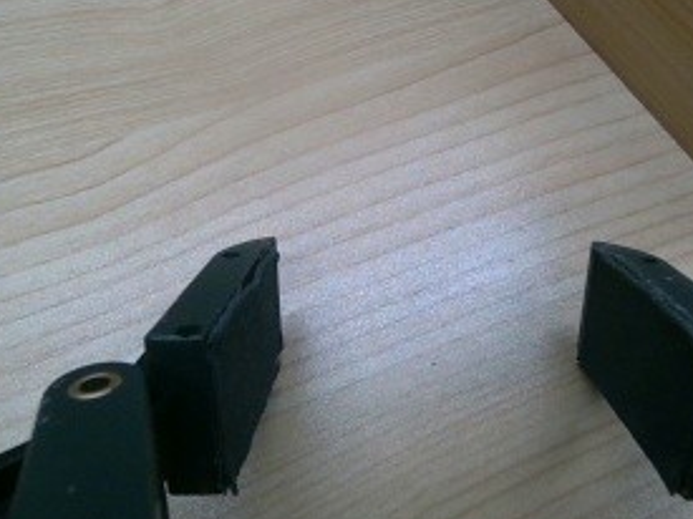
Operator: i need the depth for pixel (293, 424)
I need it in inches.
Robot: ~4.0 inches
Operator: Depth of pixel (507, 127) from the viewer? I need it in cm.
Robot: ~13.4 centimeters
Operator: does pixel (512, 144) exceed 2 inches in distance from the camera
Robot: yes
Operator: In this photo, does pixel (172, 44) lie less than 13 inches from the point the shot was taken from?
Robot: yes
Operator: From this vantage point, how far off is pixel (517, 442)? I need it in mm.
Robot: ~97 millimeters
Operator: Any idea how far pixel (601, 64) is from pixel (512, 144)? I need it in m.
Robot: ~0.040 meters
